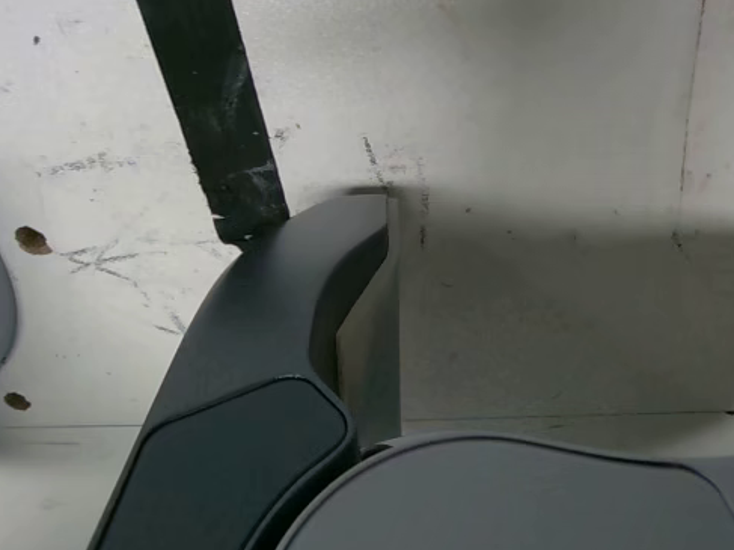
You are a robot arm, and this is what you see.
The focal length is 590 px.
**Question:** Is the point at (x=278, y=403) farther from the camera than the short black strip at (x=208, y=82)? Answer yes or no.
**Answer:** No

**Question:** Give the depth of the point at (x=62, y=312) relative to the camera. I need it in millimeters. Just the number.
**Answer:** 172

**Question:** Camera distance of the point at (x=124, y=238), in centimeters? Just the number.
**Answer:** 15.4

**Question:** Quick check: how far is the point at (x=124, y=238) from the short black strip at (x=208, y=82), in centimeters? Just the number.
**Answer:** 5.1

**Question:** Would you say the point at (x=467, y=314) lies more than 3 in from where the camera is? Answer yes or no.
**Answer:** Yes

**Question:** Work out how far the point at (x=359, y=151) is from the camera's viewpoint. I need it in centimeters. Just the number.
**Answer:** 13.4

